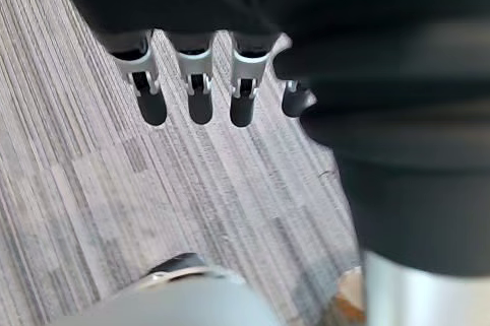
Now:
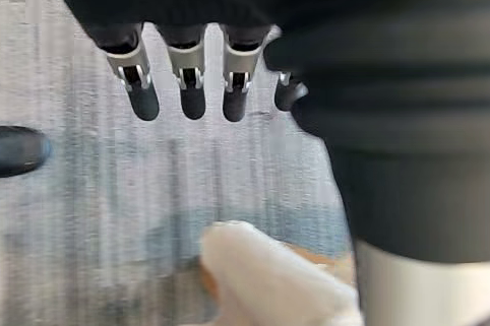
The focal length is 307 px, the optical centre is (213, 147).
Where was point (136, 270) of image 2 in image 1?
[297, 324]
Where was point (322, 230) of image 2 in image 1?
hidden
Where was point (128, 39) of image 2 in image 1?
on the gripper
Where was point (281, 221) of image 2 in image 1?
hidden
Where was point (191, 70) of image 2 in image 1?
on the gripper
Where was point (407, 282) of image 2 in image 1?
on the gripper
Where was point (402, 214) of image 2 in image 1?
on the gripper
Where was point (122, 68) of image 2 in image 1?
on the gripper
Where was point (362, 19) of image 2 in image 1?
on the gripper
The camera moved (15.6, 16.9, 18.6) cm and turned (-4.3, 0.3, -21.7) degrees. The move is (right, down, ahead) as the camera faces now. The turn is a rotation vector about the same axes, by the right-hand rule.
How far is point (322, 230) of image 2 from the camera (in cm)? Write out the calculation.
Match in image 1: hidden, so can't triangulate
Depth ≈ 60.1 cm
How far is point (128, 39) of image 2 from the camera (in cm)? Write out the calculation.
Match in image 1: it moves with the camera, so can't triangulate
Depth ≈ 11.4 cm
